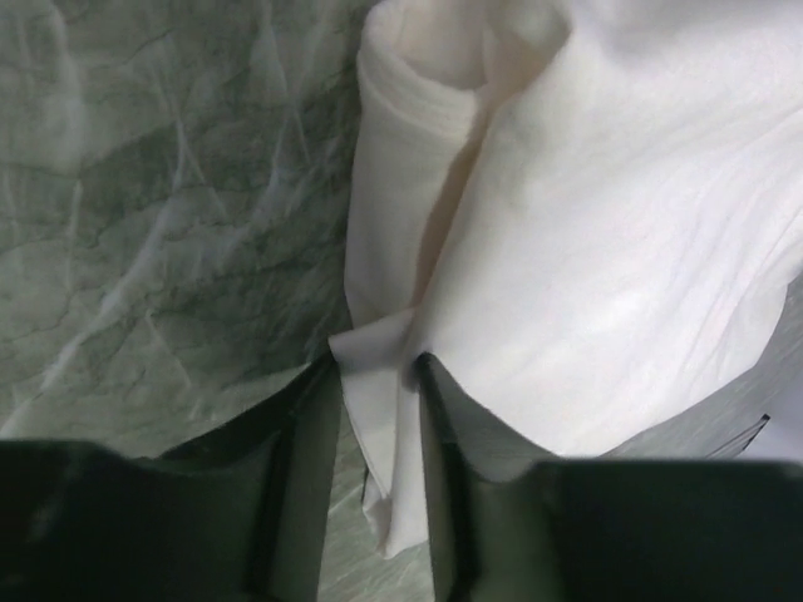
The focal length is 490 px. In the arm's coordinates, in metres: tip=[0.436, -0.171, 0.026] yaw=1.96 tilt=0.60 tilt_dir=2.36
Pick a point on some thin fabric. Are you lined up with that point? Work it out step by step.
Thin fabric: at (575, 222)
Going straight down, the gripper lands at: (380, 362)
Gap right in the picture ≈ 0.053 m
Gap up in the picture ≈ 0.040 m
Picture right, in the arm's axes = (cos(yaw), sin(yaw)) = (cos(1.96), sin(1.96)) = (-0.379, 0.925)
Picture up, in the arm's axes = (-sin(yaw), cos(yaw)) = (-0.925, -0.379)
Move = gap right × picture right + gap up × picture up = 0.053 × (-0.379, 0.925) + 0.040 × (-0.925, -0.379) = (-0.057, 0.034) m
Goal = tip + move = (0.436, -0.171) + (-0.057, 0.034) = (0.379, -0.137) m
Distance to move = √((-0.057)² + 0.034²) = 0.066 m
Lined up (within 0.02 m)? 0.066 ≥ 0.02, so no
